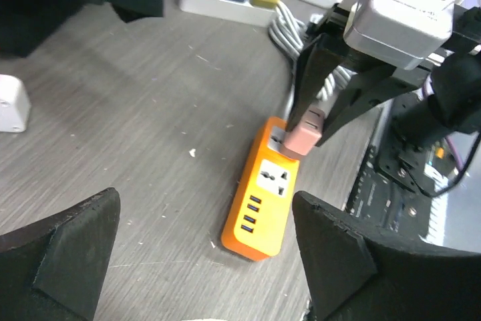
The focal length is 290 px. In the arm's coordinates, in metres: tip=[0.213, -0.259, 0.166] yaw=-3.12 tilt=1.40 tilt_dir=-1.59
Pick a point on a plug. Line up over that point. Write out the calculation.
Plug: pixel (302, 134)
Going straight down, the gripper lands at: (169, 258)
Offset right in the image ≈ 0.111 m
Offset up in the image ≈ 0.104 m
Image right, in the arm's axes = (cos(yaw), sin(yaw)) = (cos(-3.12), sin(-3.12)) = (-1.000, -0.022)
Image up, in the arm's axes = (-sin(yaw), cos(yaw)) = (0.022, -1.000)
Move = offset right × image right + offset up × image up = 0.111 × (-1.000, -0.022) + 0.104 × (0.022, -1.000) = (-0.109, -0.106) m
Goal = tip + move = (0.213, -0.259) + (-0.109, -0.106) = (0.104, -0.365) m
Distance to move = √((-0.109)² + (-0.106)²) = 0.152 m
Lined up to begin with (within 0.02 m)? 0.152 ≥ 0.02, so no
